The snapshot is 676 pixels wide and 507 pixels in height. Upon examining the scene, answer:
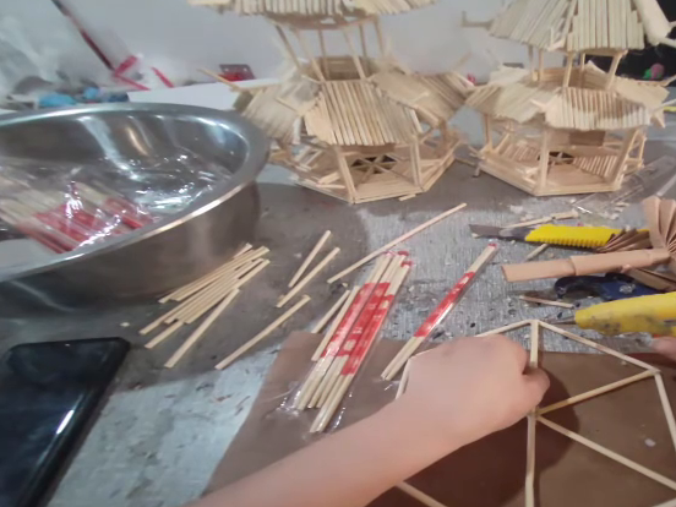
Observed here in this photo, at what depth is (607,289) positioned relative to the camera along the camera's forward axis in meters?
0.26

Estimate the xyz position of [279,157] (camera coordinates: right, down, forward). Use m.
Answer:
(-0.054, -0.137, 0.519)

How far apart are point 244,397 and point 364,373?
3.31 inches

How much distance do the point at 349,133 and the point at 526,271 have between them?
0.794 ft

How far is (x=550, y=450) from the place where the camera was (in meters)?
0.19

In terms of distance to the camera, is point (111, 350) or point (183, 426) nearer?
point (183, 426)

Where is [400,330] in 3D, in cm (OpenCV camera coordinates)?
(4.5, 7.9, 31.0)

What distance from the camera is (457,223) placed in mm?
413

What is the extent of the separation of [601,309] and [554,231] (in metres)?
0.16

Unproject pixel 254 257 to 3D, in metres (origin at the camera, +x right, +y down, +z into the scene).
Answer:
(-0.071, 0.008, 0.429)

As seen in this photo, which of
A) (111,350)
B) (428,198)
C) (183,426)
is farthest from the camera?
(428,198)

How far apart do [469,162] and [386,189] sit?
126 mm

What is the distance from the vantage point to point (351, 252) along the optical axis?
409 mm

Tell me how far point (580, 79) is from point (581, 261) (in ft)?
1.04

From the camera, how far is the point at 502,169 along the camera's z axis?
46.6 centimetres

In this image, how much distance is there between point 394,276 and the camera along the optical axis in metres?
0.36

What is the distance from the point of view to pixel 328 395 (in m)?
0.27

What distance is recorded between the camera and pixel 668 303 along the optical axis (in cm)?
17.5

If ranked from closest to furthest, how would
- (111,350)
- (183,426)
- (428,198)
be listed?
(183,426)
(111,350)
(428,198)

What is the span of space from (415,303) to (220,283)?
6.92 inches

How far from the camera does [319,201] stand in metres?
0.50

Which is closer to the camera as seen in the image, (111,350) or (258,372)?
(258,372)
